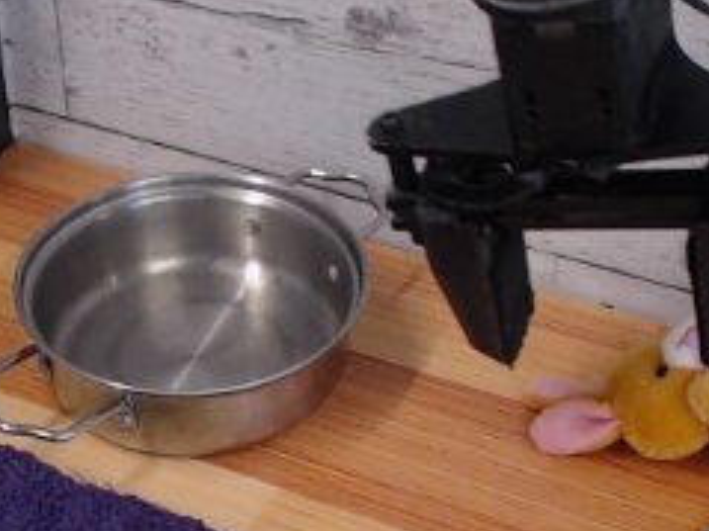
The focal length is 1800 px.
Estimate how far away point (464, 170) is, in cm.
42.1
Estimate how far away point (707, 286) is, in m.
0.41
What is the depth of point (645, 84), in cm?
39.2
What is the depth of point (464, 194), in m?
0.42
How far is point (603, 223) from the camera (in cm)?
41.9
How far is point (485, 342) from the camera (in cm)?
44.9
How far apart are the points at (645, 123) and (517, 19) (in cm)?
4.6
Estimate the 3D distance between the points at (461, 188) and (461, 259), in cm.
1.7
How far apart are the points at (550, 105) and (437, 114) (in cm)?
3.7
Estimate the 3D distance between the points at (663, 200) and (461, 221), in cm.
4.6
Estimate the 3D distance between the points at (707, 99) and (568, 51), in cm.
4.0
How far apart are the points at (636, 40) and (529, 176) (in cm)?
5.1
